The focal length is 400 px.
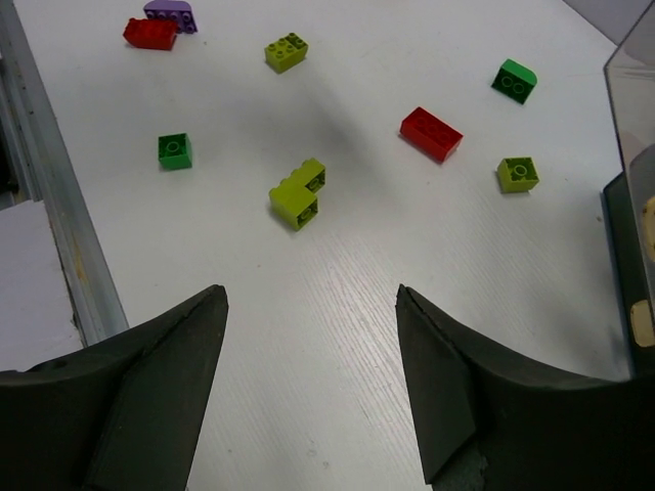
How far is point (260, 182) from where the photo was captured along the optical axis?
0.445m

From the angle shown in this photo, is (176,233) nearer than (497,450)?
No

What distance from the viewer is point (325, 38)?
1.772 ft

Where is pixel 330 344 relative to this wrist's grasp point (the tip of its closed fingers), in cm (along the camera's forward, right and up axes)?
(22.3, 0.8, -7.0)

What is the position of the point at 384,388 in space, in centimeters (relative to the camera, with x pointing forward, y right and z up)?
(35.8, 5.0, -12.2)

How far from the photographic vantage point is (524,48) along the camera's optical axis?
0.537 metres

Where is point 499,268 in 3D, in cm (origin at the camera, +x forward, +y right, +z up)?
(40.6, 17.5, -1.7)

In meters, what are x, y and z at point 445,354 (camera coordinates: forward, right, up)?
(0.091, 0.027, -0.024)

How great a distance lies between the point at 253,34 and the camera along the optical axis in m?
0.543

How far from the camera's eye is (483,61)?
20.66 inches

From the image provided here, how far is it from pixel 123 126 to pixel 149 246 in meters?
0.169

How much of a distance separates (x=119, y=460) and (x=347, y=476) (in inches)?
11.73

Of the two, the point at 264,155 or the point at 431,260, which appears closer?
the point at 431,260

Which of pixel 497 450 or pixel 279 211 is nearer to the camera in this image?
pixel 497 450

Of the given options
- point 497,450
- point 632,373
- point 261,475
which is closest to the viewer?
point 497,450

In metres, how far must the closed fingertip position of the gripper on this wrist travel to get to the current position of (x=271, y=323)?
0.241

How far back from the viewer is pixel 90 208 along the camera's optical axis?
0.429 meters

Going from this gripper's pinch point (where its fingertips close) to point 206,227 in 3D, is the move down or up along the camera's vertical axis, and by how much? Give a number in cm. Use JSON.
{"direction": "up", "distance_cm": 4.2}

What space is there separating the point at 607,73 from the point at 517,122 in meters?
0.188

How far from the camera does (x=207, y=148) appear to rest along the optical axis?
0.463m

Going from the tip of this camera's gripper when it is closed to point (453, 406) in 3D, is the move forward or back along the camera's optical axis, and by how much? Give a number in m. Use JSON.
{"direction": "back", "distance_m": 0.064}

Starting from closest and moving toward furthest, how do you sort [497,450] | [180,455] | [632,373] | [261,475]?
[497,450]
[180,455]
[261,475]
[632,373]

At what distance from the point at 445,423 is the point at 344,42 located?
549 mm

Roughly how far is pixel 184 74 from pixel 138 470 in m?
0.529

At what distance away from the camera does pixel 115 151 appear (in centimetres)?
46.0

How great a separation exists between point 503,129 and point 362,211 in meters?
0.207

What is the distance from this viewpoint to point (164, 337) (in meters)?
0.095
